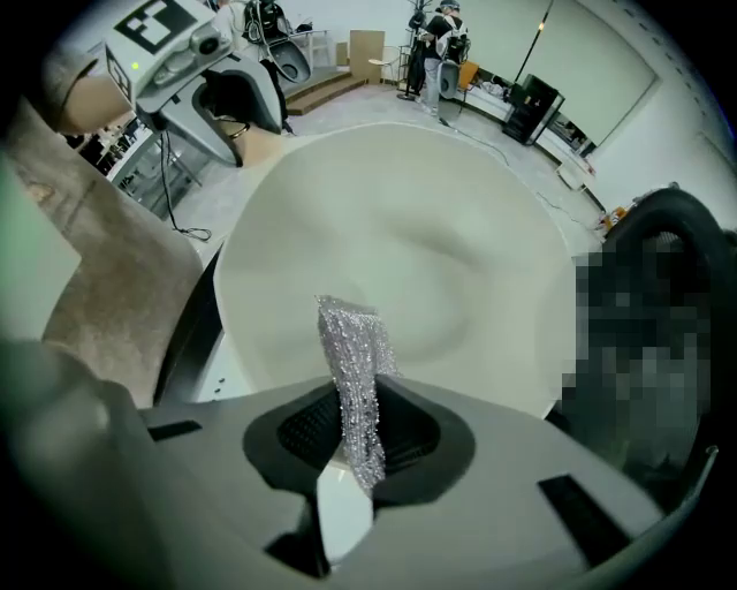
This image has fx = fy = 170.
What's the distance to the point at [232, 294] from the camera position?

Roughly 4.5 inches.

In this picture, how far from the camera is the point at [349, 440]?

Roughly 3.4 inches.

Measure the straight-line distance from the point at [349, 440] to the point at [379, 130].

Roughly 11.1 inches.

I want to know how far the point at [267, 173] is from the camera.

Roughly 5.2 inches.

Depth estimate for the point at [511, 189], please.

Roughly 5.8 inches.

